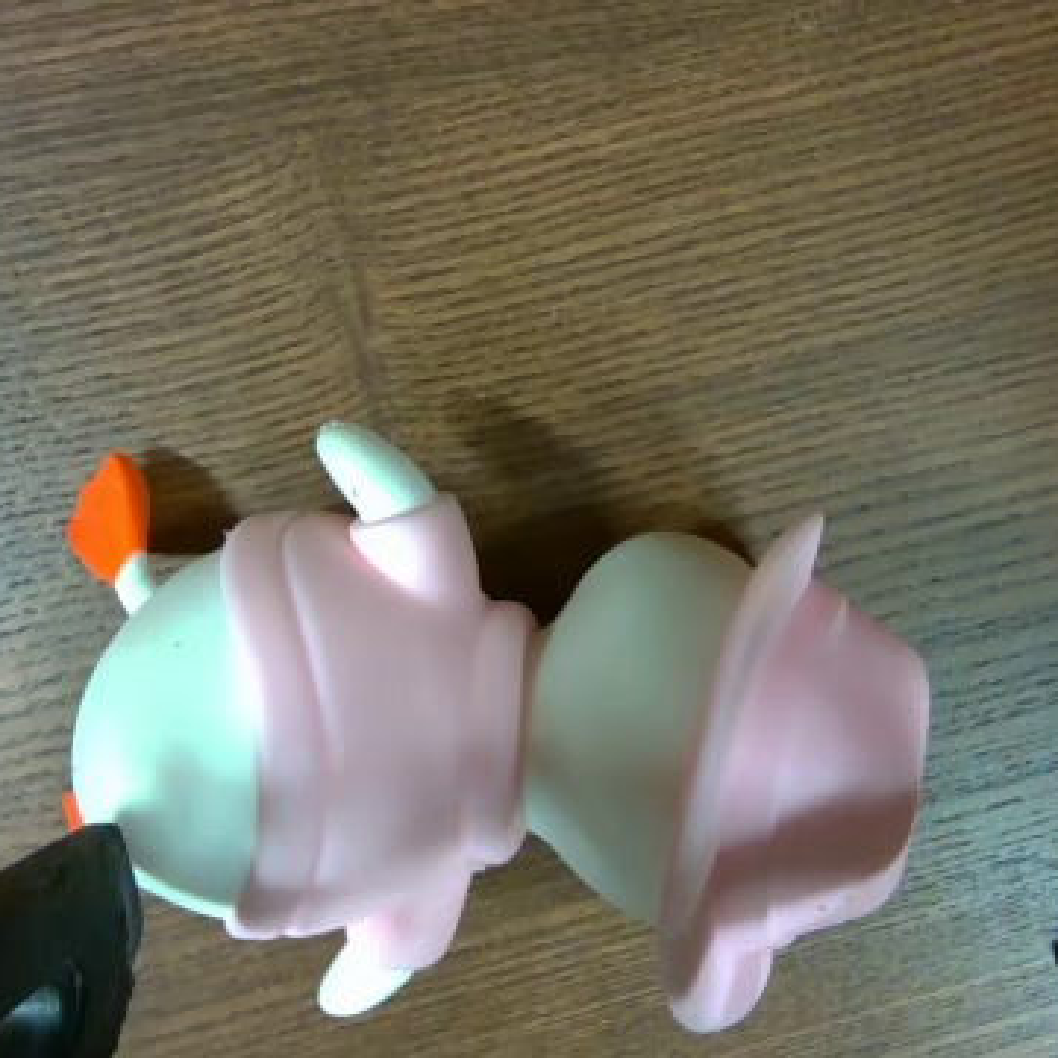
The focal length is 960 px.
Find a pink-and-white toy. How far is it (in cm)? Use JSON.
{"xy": [342, 721], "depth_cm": 10.8}
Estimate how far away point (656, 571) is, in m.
0.122
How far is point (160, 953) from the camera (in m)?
0.150
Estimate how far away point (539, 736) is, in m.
0.117
